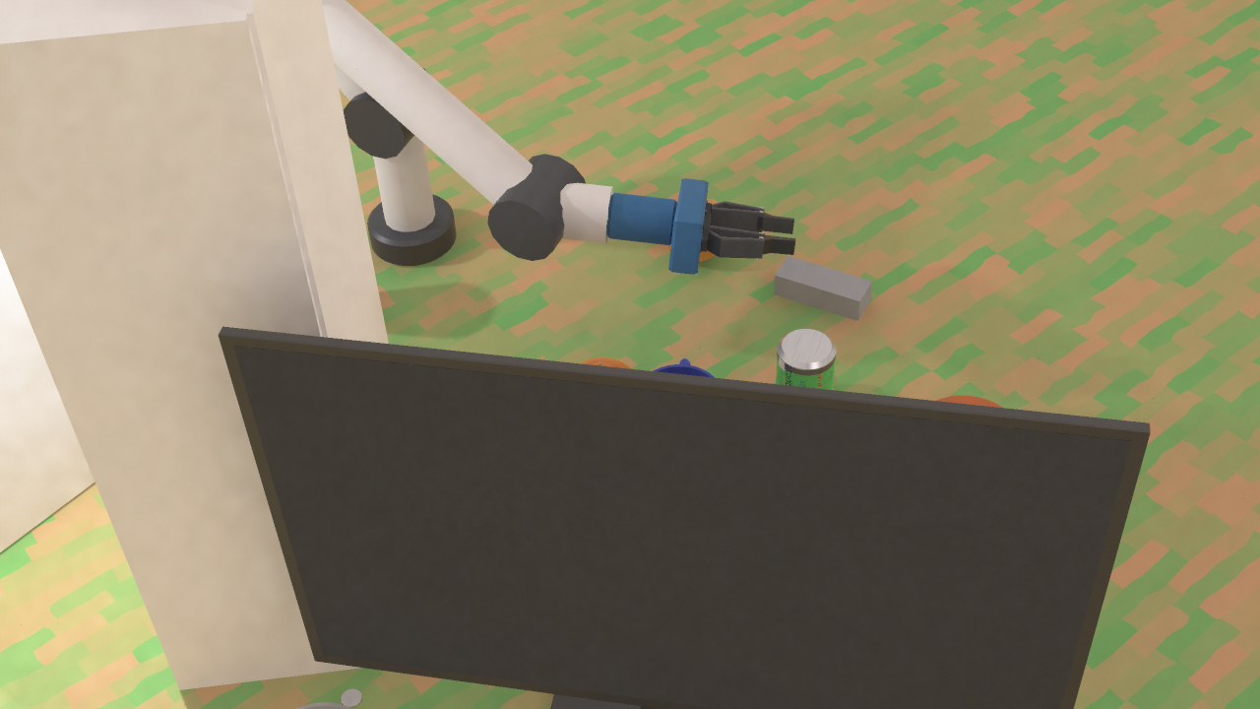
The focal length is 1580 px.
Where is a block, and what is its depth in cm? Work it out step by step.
Pixel: (823, 288)
Edges: (775, 273), (868, 302)
Size in the image = √((868 - 775)² + (302 - 273)²) = 97 px
Actual size ≈ 10.3 cm
Distance = focal length · actual size / size in the image = 1580 · 10.3 / 97 = 167.8 cm
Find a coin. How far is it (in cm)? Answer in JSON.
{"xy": [351, 698], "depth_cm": 132.9}
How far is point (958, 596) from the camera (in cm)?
105.2
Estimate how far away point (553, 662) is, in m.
1.193
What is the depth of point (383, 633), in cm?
120.9
